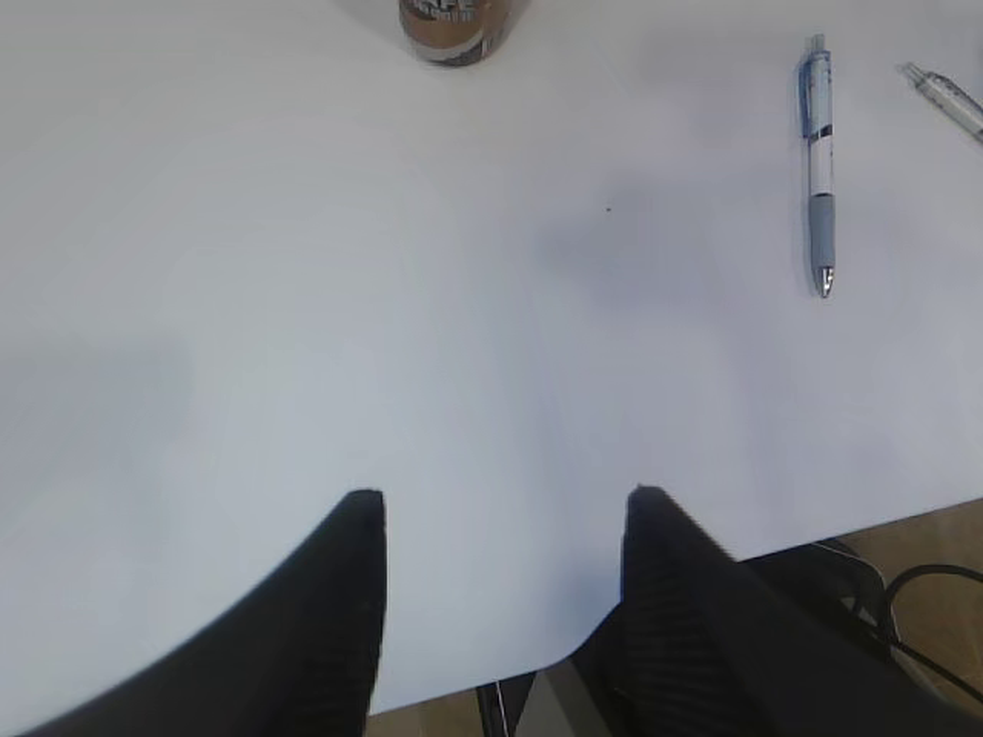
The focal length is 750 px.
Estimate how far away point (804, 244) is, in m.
0.41
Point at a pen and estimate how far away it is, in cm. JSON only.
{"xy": [817, 68], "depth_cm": 41.7}
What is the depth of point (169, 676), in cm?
7.0
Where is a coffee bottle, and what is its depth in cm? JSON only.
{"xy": [452, 31], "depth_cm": 37.3}
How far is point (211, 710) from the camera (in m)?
0.06
